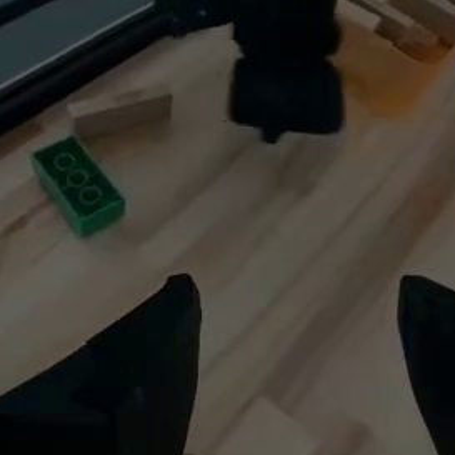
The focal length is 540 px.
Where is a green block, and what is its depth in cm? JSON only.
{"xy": [89, 199], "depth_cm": 34.9}
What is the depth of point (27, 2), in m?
1.658
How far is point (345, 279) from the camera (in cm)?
36.7
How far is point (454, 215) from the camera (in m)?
0.416
